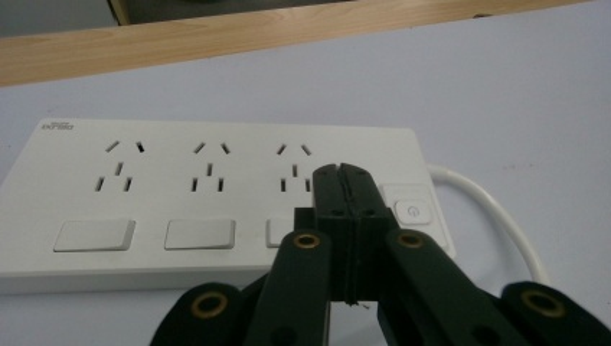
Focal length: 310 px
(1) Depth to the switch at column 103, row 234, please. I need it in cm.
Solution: It's roughly 13.4 centimeters from the lens.
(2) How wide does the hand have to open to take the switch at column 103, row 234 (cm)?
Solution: It's about 1.3 centimeters across.
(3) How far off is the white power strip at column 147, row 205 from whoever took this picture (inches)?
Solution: 5.7 inches, roughly.
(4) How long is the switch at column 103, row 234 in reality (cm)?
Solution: Around 3.0 centimeters long.
